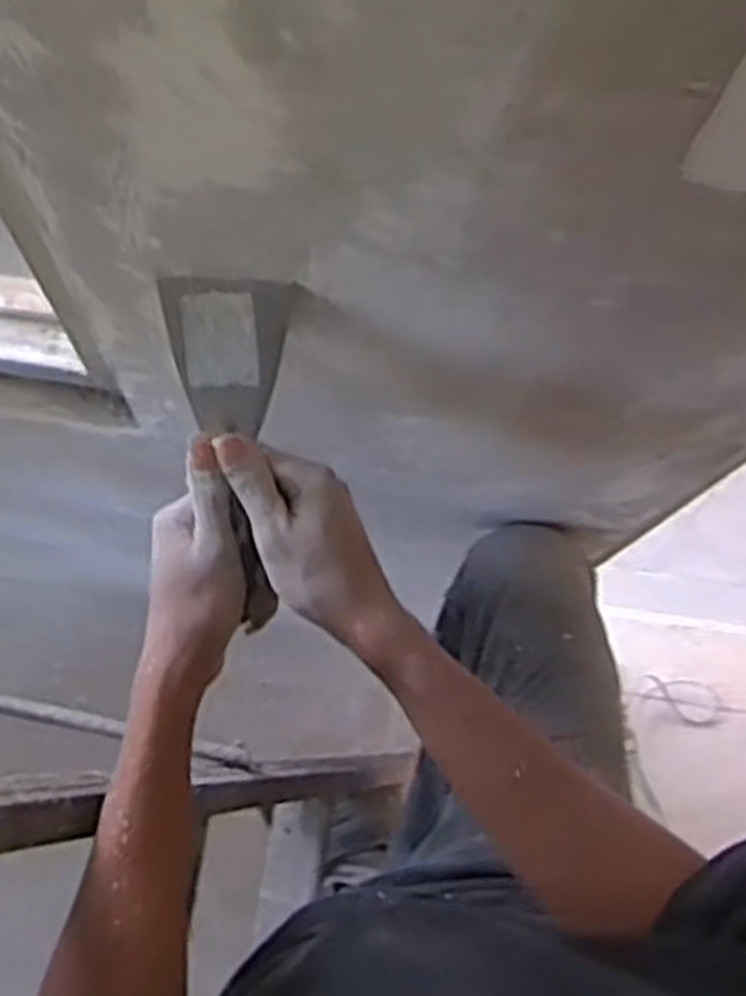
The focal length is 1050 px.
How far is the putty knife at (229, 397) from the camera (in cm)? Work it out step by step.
Edges: (271, 280), (251, 630)
Physical span across the line of sight ≈ 18.8 cm
Span in pixels = sqrt((271 - 251)^2 + (630 - 280)^2) = 351 px
Distance = focal length * physical span / span in pixels = 1050 * 18.8 / 351 = 56.2 cm
